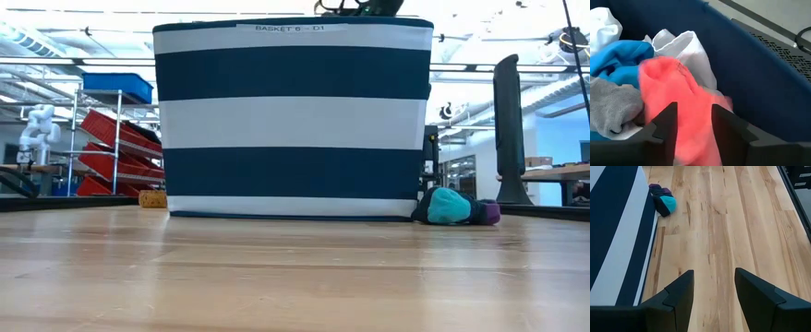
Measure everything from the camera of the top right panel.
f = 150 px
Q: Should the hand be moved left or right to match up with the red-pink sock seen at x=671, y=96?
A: left
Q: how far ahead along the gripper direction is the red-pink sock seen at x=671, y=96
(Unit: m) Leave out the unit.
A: 0.024
